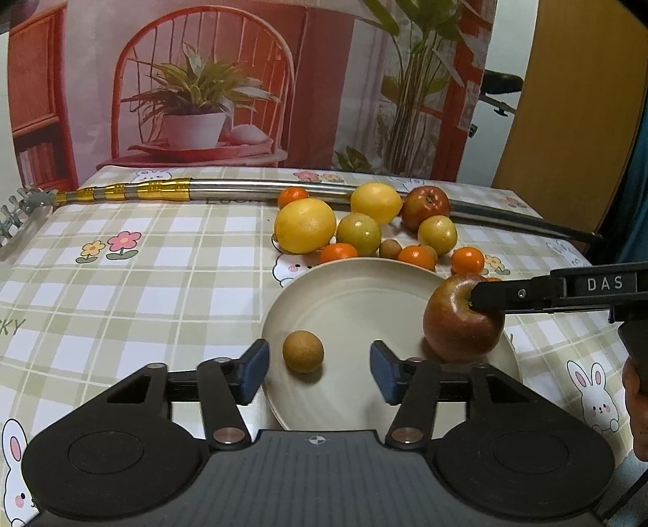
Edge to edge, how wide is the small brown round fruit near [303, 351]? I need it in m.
Approximately 0.027m.

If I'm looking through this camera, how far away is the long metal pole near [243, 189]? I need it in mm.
382mm or so.

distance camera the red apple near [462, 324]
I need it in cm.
Roughly 18.5cm.

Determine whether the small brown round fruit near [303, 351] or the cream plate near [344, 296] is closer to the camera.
Closer: the small brown round fruit

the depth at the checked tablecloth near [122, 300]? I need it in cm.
Maybe 23.7cm.

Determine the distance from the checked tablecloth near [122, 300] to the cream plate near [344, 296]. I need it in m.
Roughly 0.203m in a straight line.

